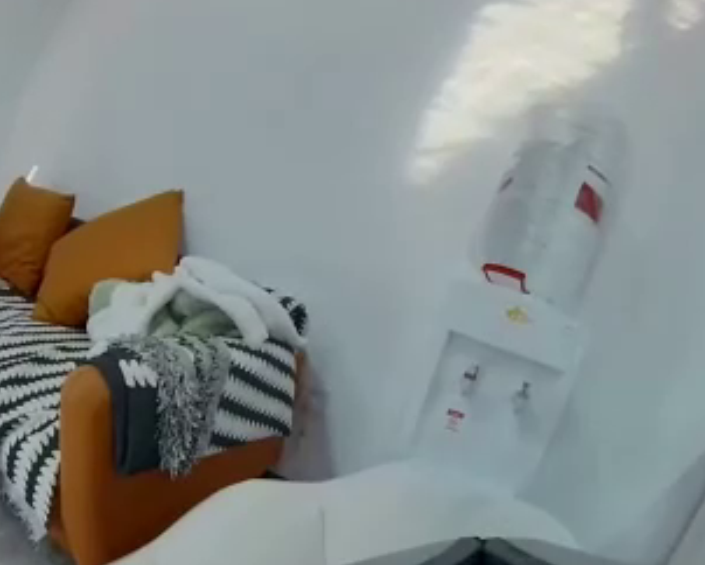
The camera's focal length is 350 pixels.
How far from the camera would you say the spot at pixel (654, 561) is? ~24.8 inches
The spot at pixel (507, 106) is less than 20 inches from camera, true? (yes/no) No
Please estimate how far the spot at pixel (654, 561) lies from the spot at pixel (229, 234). ~70.5 inches
